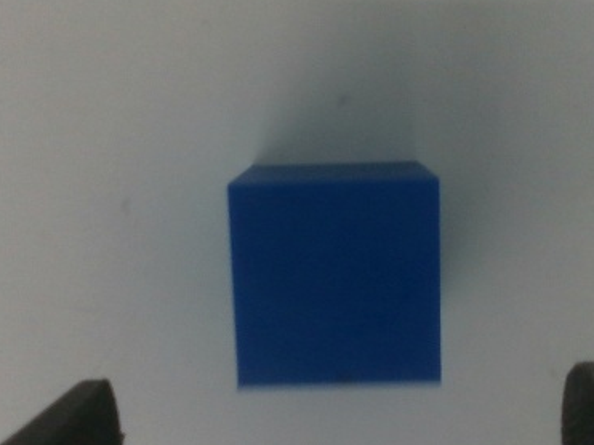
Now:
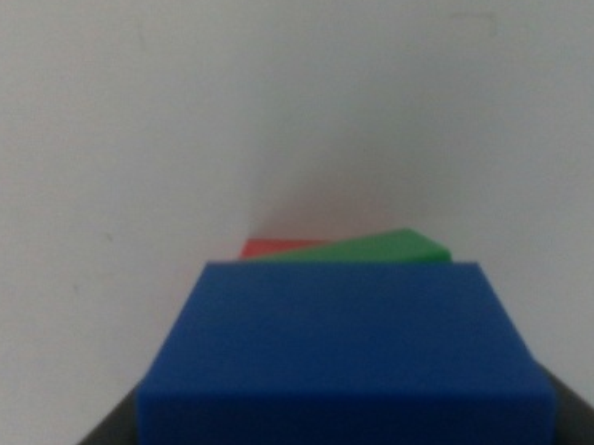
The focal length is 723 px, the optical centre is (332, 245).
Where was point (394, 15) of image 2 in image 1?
out of view
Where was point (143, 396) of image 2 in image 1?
on the gripper
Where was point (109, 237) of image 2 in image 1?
out of view
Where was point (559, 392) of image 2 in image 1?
on the gripper
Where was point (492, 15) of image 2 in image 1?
out of view
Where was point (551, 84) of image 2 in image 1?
out of view
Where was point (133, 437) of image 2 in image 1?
on the gripper
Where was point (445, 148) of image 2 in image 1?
out of view
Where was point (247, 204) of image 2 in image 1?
out of view
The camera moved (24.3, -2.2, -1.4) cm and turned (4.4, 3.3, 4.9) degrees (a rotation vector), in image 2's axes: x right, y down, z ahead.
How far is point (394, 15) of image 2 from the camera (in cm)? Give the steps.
Match in image 1: out of view, so can't triangulate
Depth: about 24.1 cm
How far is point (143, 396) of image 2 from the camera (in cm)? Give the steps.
Match in image 1: it moves with the camera, so can't triangulate
Depth: about 9.7 cm
